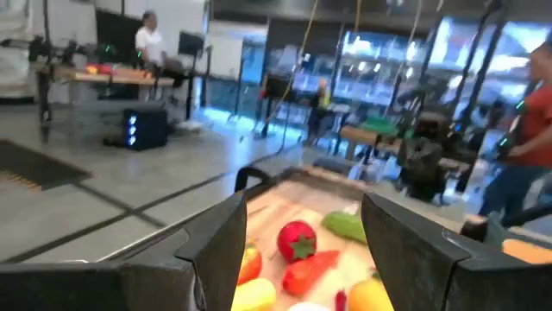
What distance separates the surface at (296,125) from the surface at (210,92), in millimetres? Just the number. 1692
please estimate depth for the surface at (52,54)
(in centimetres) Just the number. 263.3
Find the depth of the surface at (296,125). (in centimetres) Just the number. 458.6
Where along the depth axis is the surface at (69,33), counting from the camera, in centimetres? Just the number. 324.3
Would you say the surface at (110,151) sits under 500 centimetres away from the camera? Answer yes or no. Yes.
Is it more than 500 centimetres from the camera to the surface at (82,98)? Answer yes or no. No.
